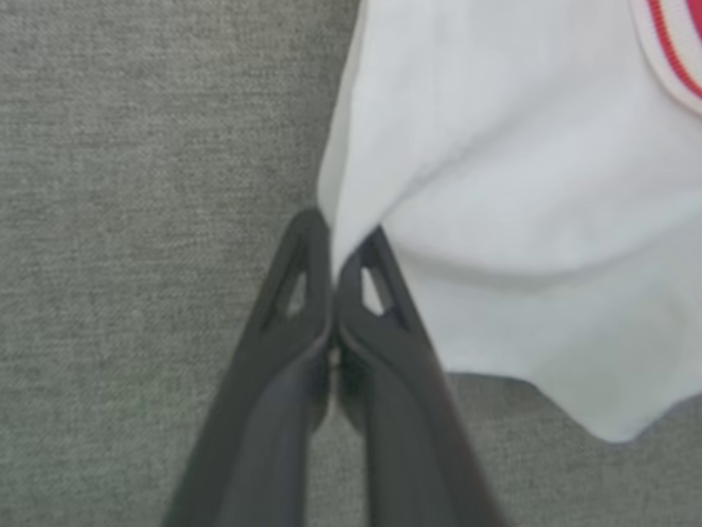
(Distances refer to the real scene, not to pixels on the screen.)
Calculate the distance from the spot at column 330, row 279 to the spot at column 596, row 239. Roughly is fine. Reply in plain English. They're about 7 centimeters apart.
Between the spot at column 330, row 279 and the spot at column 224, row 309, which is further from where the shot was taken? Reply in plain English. That's the spot at column 224, row 309.
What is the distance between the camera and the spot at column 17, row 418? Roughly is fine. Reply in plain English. Maybe 13 centimeters.
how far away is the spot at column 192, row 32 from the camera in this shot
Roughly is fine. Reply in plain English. 13 centimeters or so.
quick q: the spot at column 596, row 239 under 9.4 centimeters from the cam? no
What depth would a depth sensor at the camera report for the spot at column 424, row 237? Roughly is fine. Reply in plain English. Depth: 13 centimeters.
